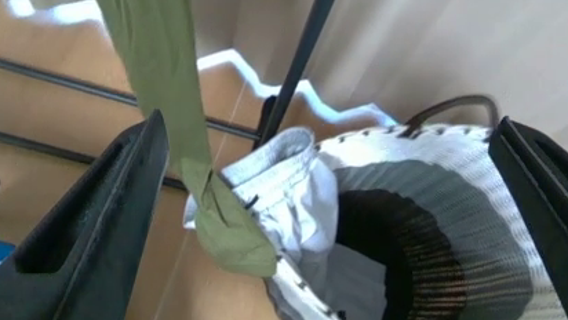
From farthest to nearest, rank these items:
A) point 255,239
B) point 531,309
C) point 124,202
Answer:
point 531,309 → point 255,239 → point 124,202

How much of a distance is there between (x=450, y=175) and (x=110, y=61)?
0.751 m

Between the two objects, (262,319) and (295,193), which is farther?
(262,319)

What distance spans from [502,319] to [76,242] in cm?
78.8

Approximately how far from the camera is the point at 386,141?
661 millimetres

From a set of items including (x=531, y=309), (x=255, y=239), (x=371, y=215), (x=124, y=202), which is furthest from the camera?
(x=371, y=215)

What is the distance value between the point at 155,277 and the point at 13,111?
0.445 meters

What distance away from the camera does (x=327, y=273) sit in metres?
0.930

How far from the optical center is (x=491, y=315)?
78.5 centimetres

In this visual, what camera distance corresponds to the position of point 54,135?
0.931m

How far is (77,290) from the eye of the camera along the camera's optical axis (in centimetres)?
10.8

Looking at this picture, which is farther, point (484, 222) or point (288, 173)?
point (484, 222)

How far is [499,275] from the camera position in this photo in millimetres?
824

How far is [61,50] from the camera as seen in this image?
979 mm

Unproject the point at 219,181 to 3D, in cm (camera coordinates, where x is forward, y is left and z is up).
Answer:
(51.6, 7.2, -2.4)

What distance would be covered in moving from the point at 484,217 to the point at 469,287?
16.5 centimetres

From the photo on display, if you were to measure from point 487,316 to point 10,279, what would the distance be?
0.839 meters

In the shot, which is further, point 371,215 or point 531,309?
point 371,215

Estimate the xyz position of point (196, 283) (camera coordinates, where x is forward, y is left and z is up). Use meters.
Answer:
(0.917, 0.175, -0.248)

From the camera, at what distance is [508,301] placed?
78.4 centimetres

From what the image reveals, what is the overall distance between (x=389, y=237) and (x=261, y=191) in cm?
60.1

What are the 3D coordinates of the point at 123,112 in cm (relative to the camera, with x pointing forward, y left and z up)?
(97.3, 34.2, 10.2)

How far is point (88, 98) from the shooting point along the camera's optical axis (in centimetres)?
96.1
